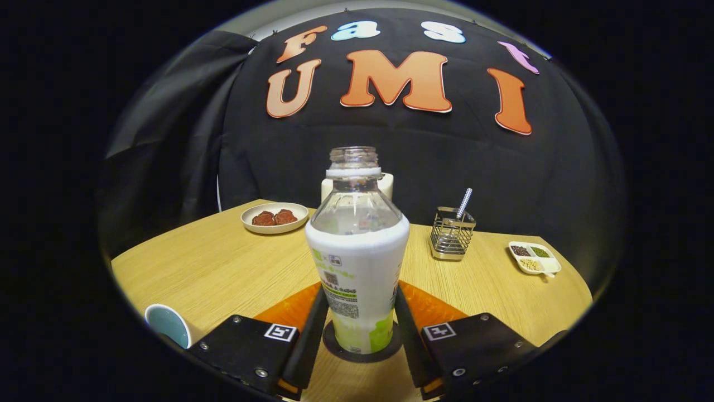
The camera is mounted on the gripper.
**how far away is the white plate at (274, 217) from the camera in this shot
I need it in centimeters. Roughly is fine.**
43 centimeters

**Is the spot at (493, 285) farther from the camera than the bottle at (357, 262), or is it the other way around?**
the spot at (493, 285)

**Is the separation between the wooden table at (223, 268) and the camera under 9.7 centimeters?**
no

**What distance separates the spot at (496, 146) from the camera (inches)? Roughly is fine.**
15 inches

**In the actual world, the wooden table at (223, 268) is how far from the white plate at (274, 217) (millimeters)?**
218 millimeters

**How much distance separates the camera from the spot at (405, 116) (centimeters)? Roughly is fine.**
45 centimeters

